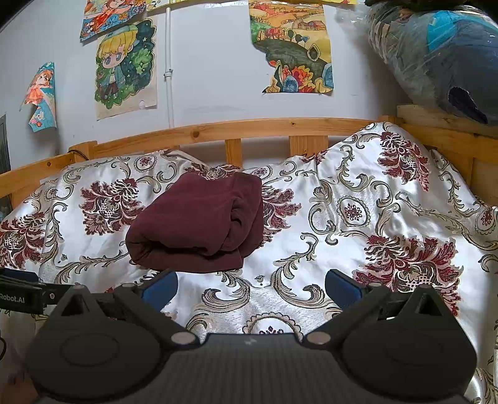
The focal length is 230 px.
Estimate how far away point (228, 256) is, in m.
0.322
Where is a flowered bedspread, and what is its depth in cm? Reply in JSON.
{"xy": [377, 208], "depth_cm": 38.6}
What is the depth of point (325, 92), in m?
0.647
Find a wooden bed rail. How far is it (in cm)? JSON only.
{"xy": [308, 135], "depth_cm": 63.3}
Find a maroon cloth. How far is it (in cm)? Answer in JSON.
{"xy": [203, 226], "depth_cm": 31.8}
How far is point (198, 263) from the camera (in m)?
0.316
